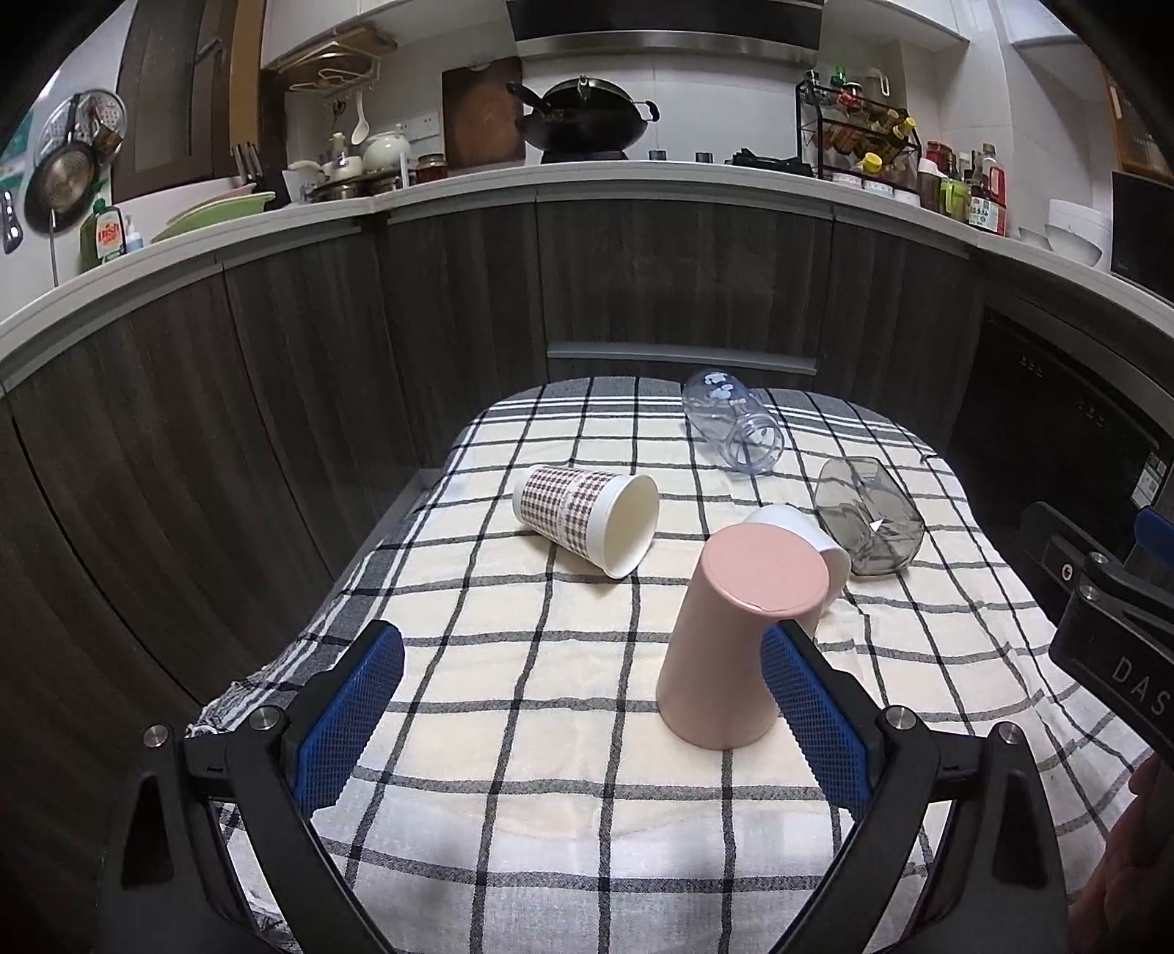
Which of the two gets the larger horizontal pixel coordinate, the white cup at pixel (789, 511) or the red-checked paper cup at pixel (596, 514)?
the white cup
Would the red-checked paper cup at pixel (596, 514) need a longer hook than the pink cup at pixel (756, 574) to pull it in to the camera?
yes
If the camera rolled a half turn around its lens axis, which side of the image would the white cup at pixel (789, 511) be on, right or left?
left
